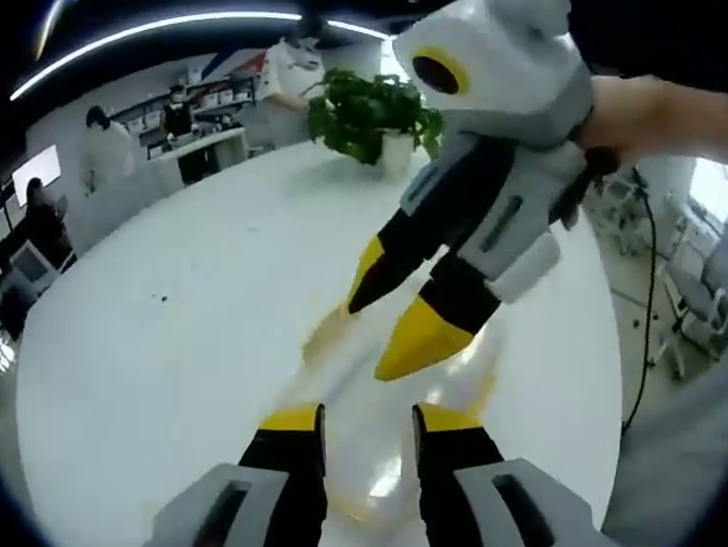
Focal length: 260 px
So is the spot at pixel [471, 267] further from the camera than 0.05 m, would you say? yep
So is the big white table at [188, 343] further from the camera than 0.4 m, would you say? nope
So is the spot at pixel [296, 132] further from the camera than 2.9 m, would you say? nope
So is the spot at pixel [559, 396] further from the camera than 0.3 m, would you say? nope
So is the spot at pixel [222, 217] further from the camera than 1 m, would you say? nope
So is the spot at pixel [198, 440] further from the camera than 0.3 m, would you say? nope
